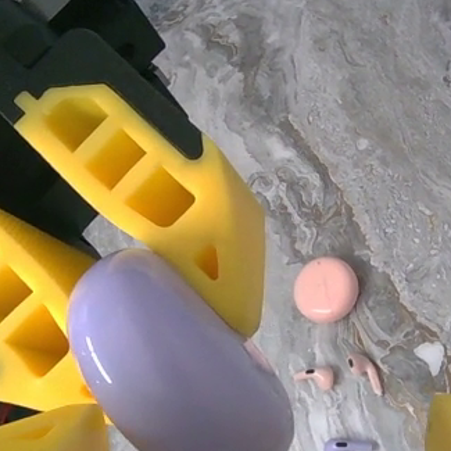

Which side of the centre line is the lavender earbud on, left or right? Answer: Right.
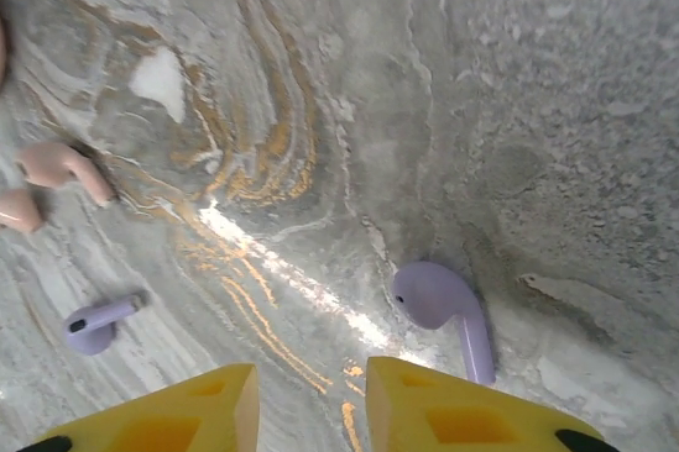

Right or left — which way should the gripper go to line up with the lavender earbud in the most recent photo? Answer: Left.
